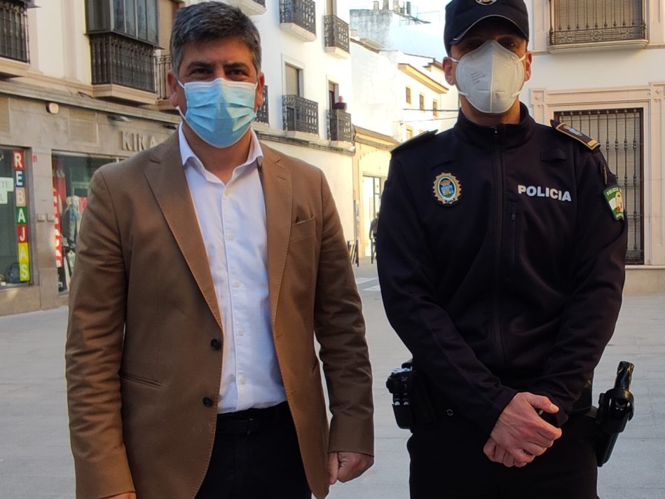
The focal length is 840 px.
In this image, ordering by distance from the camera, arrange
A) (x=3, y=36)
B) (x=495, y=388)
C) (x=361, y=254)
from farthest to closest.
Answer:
(x=361, y=254) → (x=3, y=36) → (x=495, y=388)

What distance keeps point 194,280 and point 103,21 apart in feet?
49.8

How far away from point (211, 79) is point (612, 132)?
13.8 metres

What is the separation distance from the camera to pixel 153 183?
81.8 inches

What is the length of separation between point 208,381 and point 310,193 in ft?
1.93

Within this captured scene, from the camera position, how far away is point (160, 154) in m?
2.17

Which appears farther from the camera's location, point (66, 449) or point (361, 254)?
point (361, 254)

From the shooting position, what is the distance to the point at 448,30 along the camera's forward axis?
2.28 meters

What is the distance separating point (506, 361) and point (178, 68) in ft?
3.77

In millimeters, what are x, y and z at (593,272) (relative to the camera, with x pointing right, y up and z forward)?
(676, -58, 2119)

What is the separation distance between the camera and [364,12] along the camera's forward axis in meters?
42.3

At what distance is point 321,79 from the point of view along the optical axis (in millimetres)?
27295

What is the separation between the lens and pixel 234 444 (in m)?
2.09

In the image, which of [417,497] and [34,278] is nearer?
[417,497]

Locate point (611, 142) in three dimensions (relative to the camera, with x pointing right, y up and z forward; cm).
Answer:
(506, 195, 1475)

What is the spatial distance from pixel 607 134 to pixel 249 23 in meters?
13.6

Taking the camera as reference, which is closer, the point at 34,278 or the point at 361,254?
the point at 34,278

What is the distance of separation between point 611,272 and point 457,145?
0.52 metres

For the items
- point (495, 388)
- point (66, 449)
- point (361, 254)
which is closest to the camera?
point (495, 388)

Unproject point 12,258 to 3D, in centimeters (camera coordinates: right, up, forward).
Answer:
(-524, -13, 1418)

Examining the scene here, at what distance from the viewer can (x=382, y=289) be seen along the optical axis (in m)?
2.11

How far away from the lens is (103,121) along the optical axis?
644 inches

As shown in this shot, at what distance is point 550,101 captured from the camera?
586 inches
